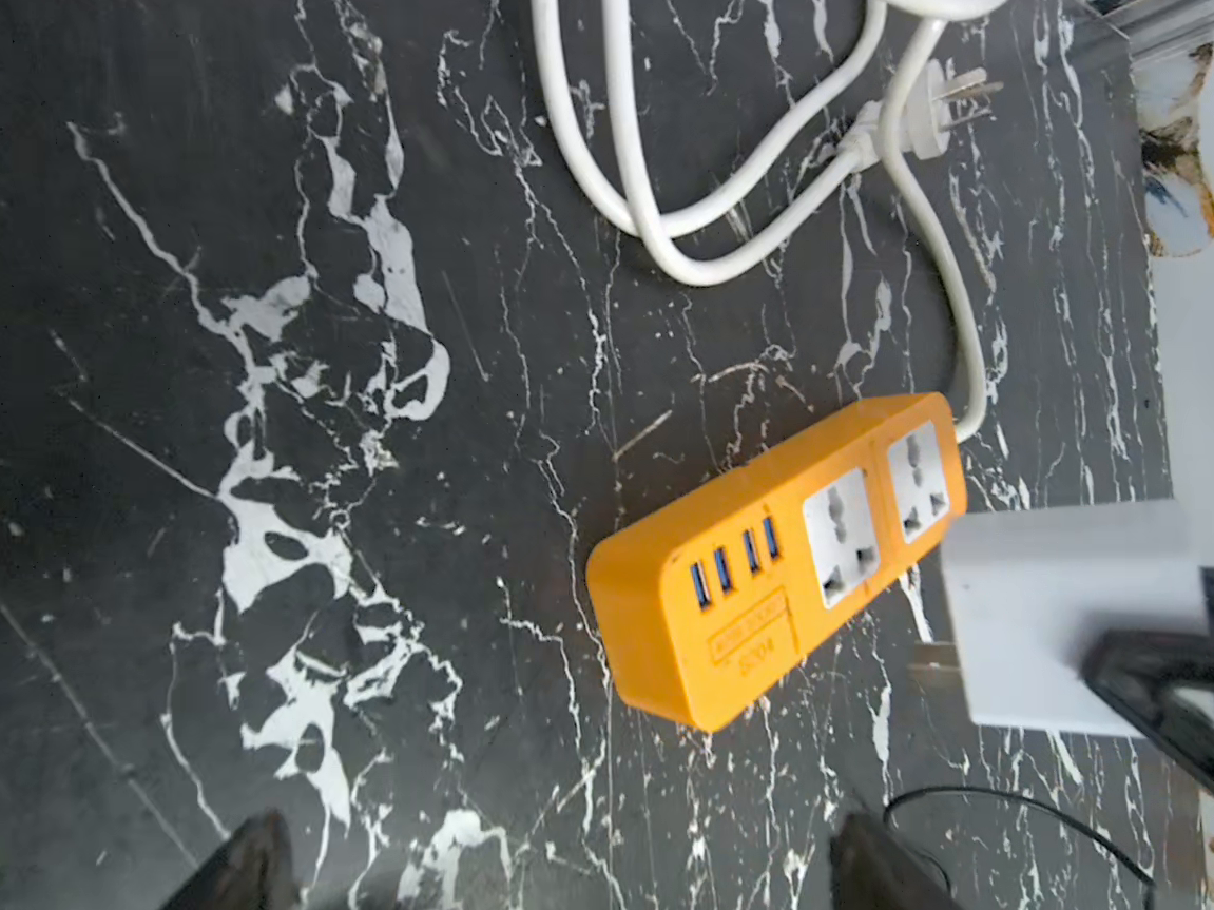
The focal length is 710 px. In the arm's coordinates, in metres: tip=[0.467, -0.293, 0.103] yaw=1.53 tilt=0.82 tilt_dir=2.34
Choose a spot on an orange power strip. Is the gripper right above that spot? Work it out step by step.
Orange power strip: pixel (736, 576)
Going straight down, the gripper lands at: (346, 717)
Offset right in the picture: about 0.095 m
Offset up in the picture: about 0.028 m
Picture right, in the arm's axes = (cos(yaw), sin(yaw)) = (cos(1.53), sin(1.53)) = (0.041, 0.999)
Picture up, in the arm's axes = (-sin(yaw), cos(yaw)) = (-0.999, 0.041)
Move = offset right * picture right + offset up * picture up = 0.095 * (0.041, 0.999) + 0.028 * (-0.999, 0.041) = (-0.024, 0.096) m
Goal = tip + move = (0.467, -0.293) + (-0.024, 0.096) = (0.443, -0.197) m
Length of the move = sqrt((-0.024)^2 + 0.096^2) = 0.099 m
Lined up (within 0.02 m)? 0.099 >= 0.02, so no
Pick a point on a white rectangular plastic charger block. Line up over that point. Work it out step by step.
White rectangular plastic charger block: pixel (1053, 576)
Going straight down, the gripper lands at: (346, 717)
Offset right in the picture: about 0.134 m
Offset up in the picture: about 0.029 m
Picture right, in the arm's axes = (cos(yaw), sin(yaw)) = (cos(1.53), sin(1.53)) = (0.041, 0.999)
Picture up, in the arm's axes = (-sin(yaw), cos(yaw)) = (-0.999, 0.041)
Move = offset right * picture right + offset up * picture up = 0.134 * (0.041, 0.999) + 0.029 * (-0.999, 0.041) = (-0.023, 0.135) m
Goal = tip + move = (0.467, -0.293) + (-0.023, 0.135) = (0.444, -0.158) m
Length of the move = sqrt((-0.023)^2 + 0.135^2) = 0.137 m
Lined up already (within 0.02 m)? 0.137 >= 0.02, so no
